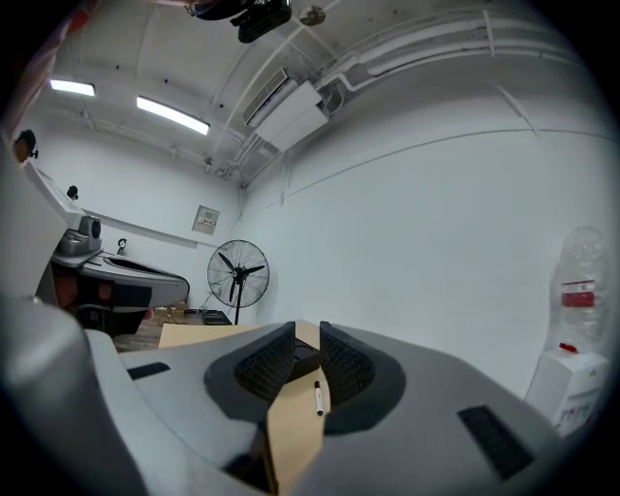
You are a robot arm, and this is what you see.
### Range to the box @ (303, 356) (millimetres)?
453 mm

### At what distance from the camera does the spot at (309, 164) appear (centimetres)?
168.8 cm

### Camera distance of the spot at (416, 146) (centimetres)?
79.6 cm

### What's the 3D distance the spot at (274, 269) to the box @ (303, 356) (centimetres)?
124.5 cm

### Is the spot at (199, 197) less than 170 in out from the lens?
yes

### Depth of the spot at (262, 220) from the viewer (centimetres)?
216.8 cm

